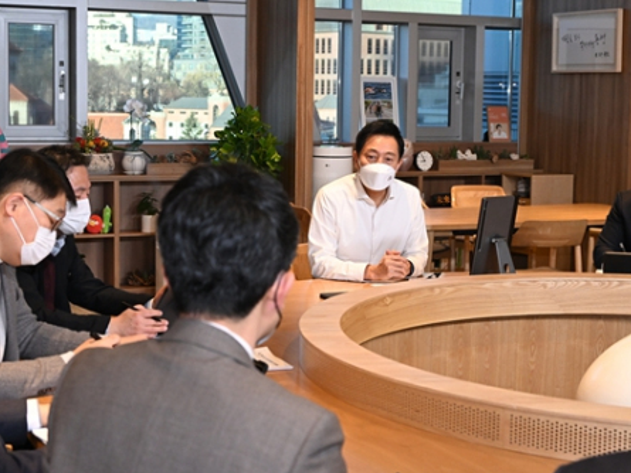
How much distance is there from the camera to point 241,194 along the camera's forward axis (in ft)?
5.12

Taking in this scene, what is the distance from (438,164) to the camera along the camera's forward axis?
909 centimetres

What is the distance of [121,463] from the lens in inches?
59.5

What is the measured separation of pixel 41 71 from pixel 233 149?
162cm

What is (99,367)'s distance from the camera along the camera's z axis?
1593mm

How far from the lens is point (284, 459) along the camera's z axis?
143 cm

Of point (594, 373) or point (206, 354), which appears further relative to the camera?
point (594, 373)

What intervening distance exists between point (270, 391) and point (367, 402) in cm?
114

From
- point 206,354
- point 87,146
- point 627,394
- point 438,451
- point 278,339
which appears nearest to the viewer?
point 206,354

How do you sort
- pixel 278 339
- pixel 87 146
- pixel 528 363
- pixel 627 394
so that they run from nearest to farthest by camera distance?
pixel 627 394
pixel 278 339
pixel 528 363
pixel 87 146

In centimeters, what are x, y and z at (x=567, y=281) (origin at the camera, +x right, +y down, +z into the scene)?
(98, 17, 403)

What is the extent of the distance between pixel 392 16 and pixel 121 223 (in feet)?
9.86

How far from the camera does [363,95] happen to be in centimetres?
905

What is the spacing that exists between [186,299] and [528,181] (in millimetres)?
7883

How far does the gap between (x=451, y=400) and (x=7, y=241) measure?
1.37 metres

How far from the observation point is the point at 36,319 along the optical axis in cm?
338

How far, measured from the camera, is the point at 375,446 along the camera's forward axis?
232 centimetres

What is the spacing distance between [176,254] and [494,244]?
10.4 feet

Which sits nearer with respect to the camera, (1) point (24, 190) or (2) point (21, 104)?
(1) point (24, 190)

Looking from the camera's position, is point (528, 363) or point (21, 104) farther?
point (21, 104)

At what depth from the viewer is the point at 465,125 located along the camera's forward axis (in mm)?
9613

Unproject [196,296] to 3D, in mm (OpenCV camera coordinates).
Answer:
(-181, 91, 1571)

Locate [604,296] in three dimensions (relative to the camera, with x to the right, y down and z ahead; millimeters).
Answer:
(1125, 234, 4052)
